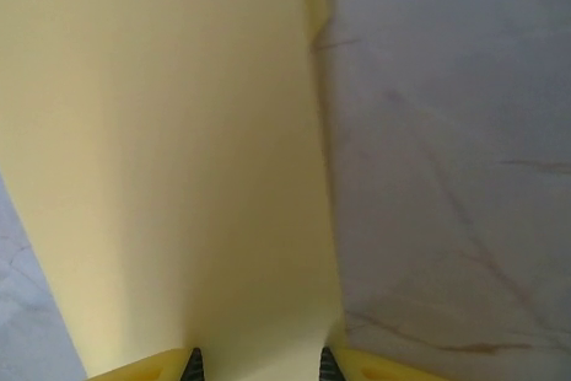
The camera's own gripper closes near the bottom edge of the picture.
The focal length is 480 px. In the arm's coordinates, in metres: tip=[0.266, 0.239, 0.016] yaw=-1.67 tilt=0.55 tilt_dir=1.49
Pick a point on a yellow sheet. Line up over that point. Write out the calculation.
Yellow sheet: pixel (127, 30)
Spot straight below the gripper: (279, 348)
Offset right in the image ~ -0.030 m
Offset up in the image ~ 0.060 m
Image right, in the arm's axes = (cos(yaw), sin(yaw)) = (cos(-1.67), sin(-1.67)) = (-0.099, -0.995)
Image up, in the arm's axes = (-sin(yaw), cos(yaw)) = (0.995, -0.099)
Move = offset right * image right + offset up * image up = -0.030 * (-0.099, -0.995) + 0.060 * (0.995, -0.099) = (0.063, 0.024) m
Goal = tip + move = (0.266, 0.239) + (0.063, 0.024) = (0.329, 0.263) m
Distance to move = sqrt(0.063**2 + 0.024**2) = 0.067 m
Lined up already (within 0.02 m)? 0.067 >= 0.02, so no
